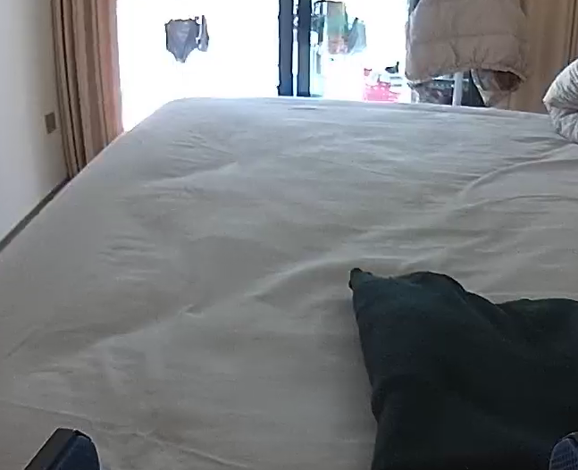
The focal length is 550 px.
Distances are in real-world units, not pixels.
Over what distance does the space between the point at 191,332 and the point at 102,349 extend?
4.04 inches

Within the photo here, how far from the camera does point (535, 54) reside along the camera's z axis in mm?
2550

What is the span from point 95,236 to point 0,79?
1595 millimetres

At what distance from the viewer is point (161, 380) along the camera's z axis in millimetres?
539

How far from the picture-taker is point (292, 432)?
1.570ft

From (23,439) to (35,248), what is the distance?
1.312 feet

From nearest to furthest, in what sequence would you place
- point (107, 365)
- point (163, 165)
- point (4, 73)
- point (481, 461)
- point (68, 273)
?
point (481, 461), point (107, 365), point (68, 273), point (163, 165), point (4, 73)

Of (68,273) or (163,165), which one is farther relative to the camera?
(163,165)

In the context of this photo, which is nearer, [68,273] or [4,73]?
[68,273]

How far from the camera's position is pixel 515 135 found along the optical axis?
146.9 centimetres

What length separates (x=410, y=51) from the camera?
239.2 cm

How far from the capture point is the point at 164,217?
901 millimetres

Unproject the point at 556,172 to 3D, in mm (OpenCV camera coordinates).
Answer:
(607, -151, 1178)

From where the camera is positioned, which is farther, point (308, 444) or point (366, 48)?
point (366, 48)

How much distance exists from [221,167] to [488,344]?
2.376 ft

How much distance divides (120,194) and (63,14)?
1.88 metres

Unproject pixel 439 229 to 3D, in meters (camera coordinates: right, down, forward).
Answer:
(0.241, -0.011, 0.879)

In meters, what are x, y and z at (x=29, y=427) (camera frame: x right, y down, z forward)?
(-0.247, 0.175, 0.466)

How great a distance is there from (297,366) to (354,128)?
0.98 m

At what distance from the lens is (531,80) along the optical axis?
2.57 metres

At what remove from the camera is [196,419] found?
1.612ft

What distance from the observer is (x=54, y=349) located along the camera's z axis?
57.4 centimetres

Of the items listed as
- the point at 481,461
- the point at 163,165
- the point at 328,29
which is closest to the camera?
the point at 481,461
